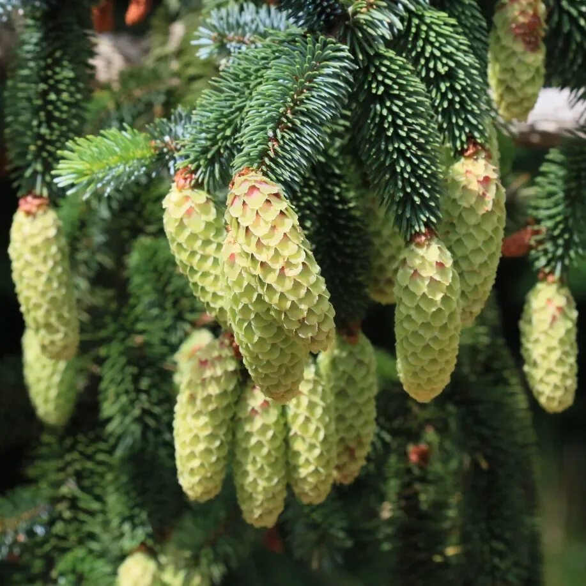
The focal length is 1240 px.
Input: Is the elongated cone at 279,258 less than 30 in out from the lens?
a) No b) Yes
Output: b
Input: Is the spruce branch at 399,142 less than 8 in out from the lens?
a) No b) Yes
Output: a
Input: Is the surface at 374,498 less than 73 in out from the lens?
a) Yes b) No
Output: a
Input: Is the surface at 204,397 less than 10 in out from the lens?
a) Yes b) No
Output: b
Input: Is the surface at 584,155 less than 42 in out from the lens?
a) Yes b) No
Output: a
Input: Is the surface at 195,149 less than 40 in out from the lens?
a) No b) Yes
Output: b
